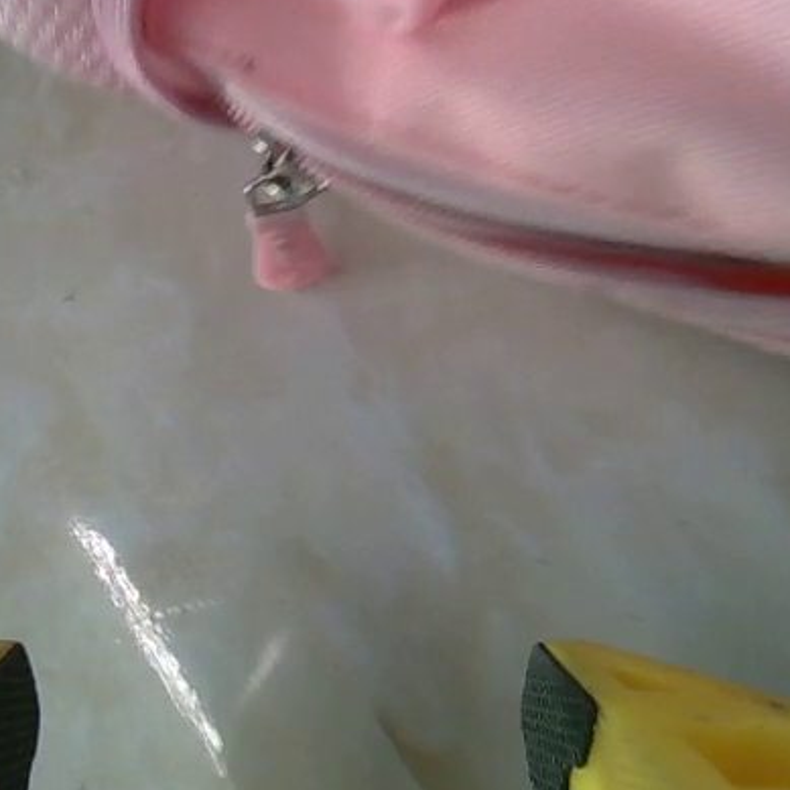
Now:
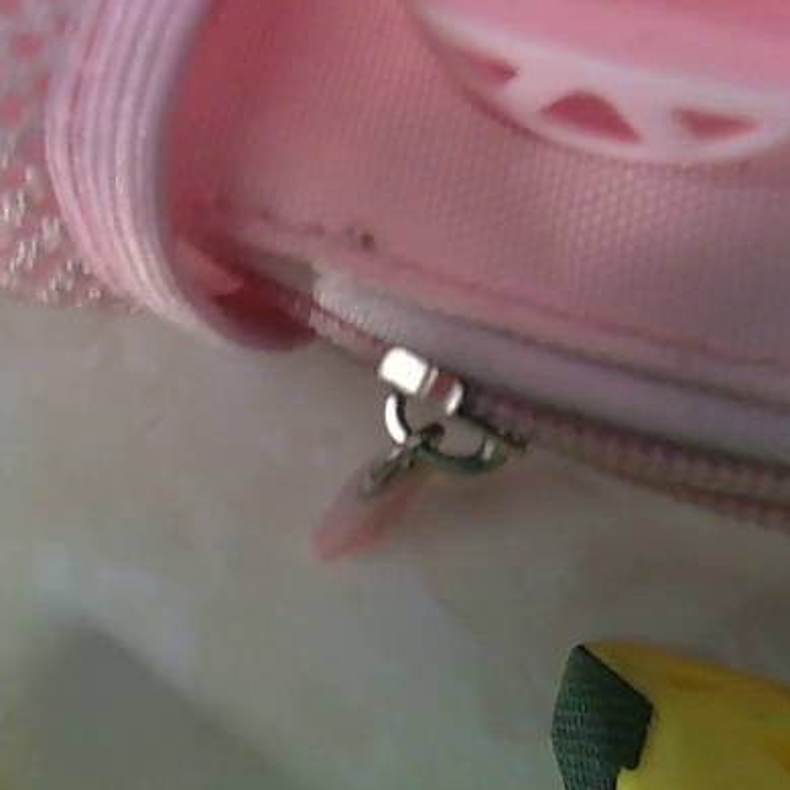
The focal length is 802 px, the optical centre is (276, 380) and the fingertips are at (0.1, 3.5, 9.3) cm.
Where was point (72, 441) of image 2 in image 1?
[146, 199]
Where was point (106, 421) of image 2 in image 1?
[168, 189]
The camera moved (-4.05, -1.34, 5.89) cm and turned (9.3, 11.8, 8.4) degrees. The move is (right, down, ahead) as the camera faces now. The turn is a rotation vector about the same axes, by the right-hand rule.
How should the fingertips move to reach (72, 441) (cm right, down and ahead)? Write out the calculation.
Match in image 1: (146, 199)
Lens distortion: small
Without the rotation = (146, 199) rotated by (-9.3, -11.8, -8.4) degrees = (-44, 359)
Shift in x = -44 - 72 = -116 px
Pixels from centre = -44 - 276 = -320 px
Depth = (focal length * move right - pixels from centre * move ahead) / shift = (802 * (-4.05) - (-320) * 5.89) / (-116) = (-3248.1 - (-1884.8)) / (-116) = -1363.3 / (-116) = 11.8 cm
Right of the camera = (x - centre x) * depth / focal length = (72 - 276) * 11.8 / 802 = -3.0 cm
Down from the camera = (y - centre y) * depth / focal length = (441 - 380) * 11.8 / 802 = 0.9 cm
From the fingertips = (right, down, depth) - fingertips = (-3.0, 0.9, 11.8) - (0.1, 3.5, 9.3) = (-3.1, -2.6, 2.5) cm
Between the fingers? no
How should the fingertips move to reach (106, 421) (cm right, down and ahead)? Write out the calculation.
Match in image 1: (168, 189)
Lens distortion: small
Without the rotation = (168, 189) rotated by (-9.3, -11.8, -8.4) degrees = (-21, 347)
Shift in x = -21 - 106 = -127 px
Pixels from centre = -21 - 276 = -297 px
Depth = (focal length * move right - pixels from centre * move ahead) / shift = (802 * (-4.05) - (-297) * 5.89) / (-127) = (-3248.1 - (-1749.33)) / (-127) = -1498.77 / (-127) = 11.8 cm
Right of the camera = (x - centre x) * depth / focal length = (106 - 276) * 11.8 / 802 = -2.5 cm
Down from the camera = (y - centre y) * depth / focal length = (421 - 380) * 11.8 / 802 = 0.6 cm
From the fingertips = (right, down, depth) - fingertips = (-2.5, 0.6, 11.8) - (0.1, 3.5, 9.3) = (-2.6, -2.9, 2.5) cm
Between the fingers? no
